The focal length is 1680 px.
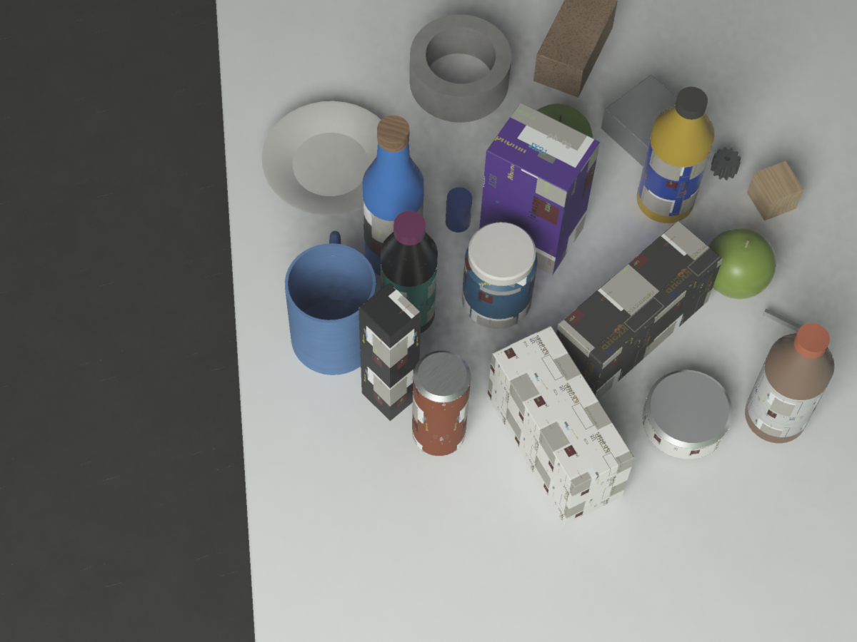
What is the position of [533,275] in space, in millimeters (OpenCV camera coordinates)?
(104, -45, 1656)

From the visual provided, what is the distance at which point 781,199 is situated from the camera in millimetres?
1758

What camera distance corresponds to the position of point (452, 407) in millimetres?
1553

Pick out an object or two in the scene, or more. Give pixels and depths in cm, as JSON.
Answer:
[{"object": "mug", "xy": [328, 296], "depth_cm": 172.1}, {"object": "box", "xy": [540, 182], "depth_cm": 161.7}]

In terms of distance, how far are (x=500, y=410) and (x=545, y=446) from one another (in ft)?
0.339

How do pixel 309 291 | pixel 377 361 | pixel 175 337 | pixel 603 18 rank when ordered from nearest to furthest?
pixel 377 361 < pixel 309 291 < pixel 603 18 < pixel 175 337

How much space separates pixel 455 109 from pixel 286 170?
19.4 centimetres

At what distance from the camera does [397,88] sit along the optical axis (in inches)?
73.15

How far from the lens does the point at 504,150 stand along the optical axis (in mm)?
1626

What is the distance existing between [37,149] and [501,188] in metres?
1.309

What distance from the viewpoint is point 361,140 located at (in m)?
1.818

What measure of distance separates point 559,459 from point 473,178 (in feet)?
1.268

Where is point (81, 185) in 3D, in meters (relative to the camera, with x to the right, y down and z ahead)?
(-0.561, -0.219, 2.723)

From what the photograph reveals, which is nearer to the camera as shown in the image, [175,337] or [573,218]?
[573,218]

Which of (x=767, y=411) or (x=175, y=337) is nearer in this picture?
(x=767, y=411)

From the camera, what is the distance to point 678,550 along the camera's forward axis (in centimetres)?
161.3

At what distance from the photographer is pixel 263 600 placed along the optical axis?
1582 millimetres

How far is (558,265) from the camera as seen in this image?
5.747ft
